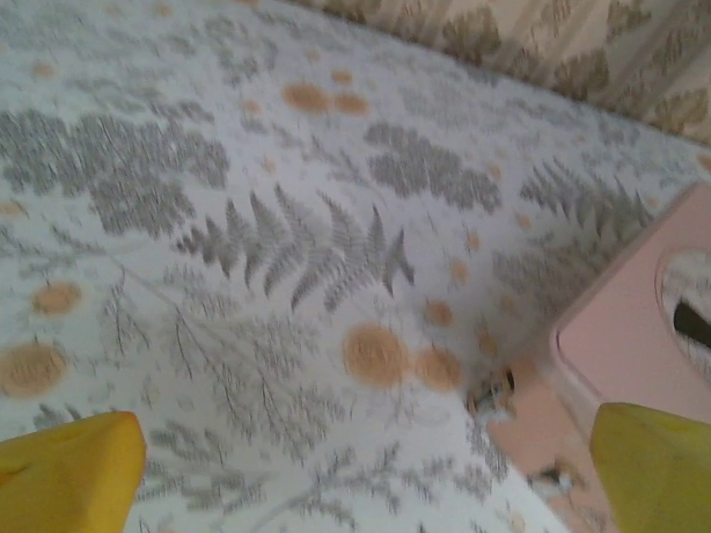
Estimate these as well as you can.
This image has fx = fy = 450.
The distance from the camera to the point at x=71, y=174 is 28.1 cm.
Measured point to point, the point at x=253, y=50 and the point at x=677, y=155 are 49.9 cm apart.
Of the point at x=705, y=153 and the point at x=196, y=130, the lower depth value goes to the point at x=196, y=130.
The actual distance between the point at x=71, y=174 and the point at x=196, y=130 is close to 9.0 cm.
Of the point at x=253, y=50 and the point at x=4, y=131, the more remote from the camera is the point at x=253, y=50.
